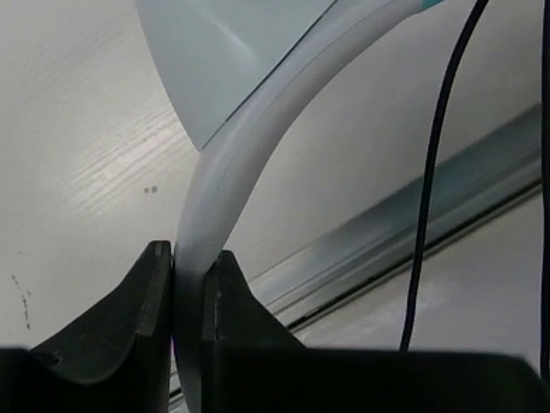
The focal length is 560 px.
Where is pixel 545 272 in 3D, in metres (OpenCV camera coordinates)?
(0.153, 0.037, 0.335)

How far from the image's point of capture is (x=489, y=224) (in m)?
0.333

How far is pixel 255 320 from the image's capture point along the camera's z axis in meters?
0.094

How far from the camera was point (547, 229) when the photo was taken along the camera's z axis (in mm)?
330

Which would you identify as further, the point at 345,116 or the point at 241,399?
the point at 345,116

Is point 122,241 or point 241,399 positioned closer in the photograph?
point 241,399

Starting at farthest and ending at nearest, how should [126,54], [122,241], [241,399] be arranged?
1. [122,241]
2. [126,54]
3. [241,399]

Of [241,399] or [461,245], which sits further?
[461,245]

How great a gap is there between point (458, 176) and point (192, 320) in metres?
0.250

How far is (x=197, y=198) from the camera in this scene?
0.121 metres

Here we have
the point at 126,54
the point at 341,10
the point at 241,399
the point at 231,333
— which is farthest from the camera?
the point at 126,54

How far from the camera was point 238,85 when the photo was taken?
0.117 meters

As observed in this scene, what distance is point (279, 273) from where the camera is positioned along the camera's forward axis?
35.1 centimetres

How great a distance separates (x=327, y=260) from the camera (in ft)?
1.140

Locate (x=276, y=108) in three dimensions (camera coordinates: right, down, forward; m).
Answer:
(0.000, -0.020, 0.115)

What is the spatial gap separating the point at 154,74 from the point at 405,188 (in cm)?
16.4

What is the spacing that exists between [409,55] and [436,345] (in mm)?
173

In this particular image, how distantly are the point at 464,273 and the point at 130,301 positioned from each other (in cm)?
27.5

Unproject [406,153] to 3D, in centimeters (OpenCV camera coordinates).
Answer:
(7.5, -3.1, 33.1)

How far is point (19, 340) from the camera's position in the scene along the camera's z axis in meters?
0.371

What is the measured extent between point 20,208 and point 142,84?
117 mm

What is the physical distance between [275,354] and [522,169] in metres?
0.328

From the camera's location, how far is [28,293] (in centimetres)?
36.3
